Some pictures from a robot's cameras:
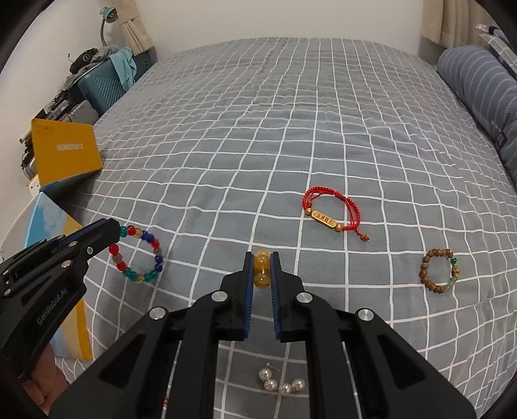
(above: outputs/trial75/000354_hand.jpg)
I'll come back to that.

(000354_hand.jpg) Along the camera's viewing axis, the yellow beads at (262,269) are 12 cm out.
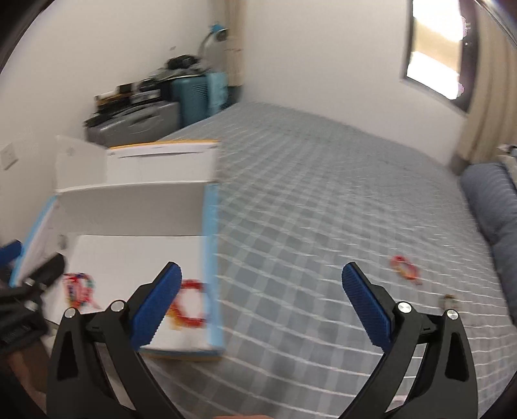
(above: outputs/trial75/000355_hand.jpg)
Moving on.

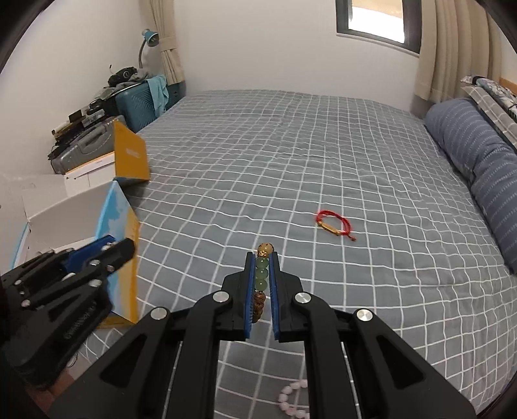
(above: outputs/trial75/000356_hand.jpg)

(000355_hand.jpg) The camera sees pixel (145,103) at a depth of 73 cm.
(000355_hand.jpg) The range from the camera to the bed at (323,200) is 52 cm.
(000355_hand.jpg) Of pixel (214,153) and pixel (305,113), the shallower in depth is pixel (214,153).
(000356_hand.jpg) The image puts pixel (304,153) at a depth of 58 cm.
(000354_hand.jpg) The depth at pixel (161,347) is 5 cm.
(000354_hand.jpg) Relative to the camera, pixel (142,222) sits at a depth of 24 cm.
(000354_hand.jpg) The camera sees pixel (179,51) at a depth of 79 cm.
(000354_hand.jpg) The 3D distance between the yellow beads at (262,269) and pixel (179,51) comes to 126 cm.
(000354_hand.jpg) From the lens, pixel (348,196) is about 23 cm away.
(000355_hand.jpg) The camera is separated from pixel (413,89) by 72 cm.
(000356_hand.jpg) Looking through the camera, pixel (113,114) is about 77 cm away.
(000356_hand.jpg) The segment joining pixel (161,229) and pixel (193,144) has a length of 41 cm.
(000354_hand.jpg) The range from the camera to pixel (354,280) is 17 cm.
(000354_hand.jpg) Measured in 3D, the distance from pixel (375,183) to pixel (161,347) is 28 cm.
